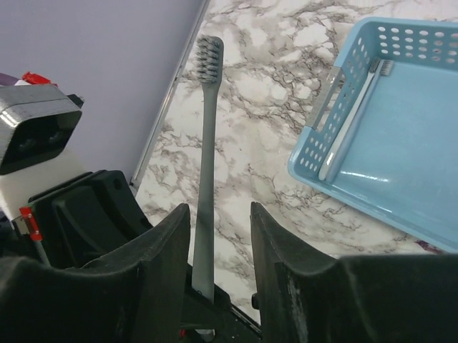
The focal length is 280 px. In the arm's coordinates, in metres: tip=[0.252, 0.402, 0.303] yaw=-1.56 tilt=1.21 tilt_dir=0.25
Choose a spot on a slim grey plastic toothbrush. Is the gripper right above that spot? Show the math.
Slim grey plastic toothbrush: pixel (202, 280)
Spot straight below the gripper: (344, 232)
Offset right in the image ≈ -0.027 m
Offset up in the image ≈ -0.039 m
Image right, in the arm's axes = (cos(yaw), sin(yaw)) = (cos(-1.56), sin(-1.56)) = (0.011, -1.000)
Image up, in the arm's axes = (-sin(yaw), cos(yaw)) = (1.000, 0.011)
Move = offset right · image right + offset up · image up = -0.027 · (0.011, -1.000) + (-0.039) · (1.000, 0.011) = (-0.039, 0.027) m
Target = tip + move = (0.252, 0.402) + (-0.039, 0.027) = (0.213, 0.429) m
Distance to move = √((-0.039)² + 0.027²) = 0.047 m
Lined up (within 0.02 m)? 0.047 ≥ 0.02, so no
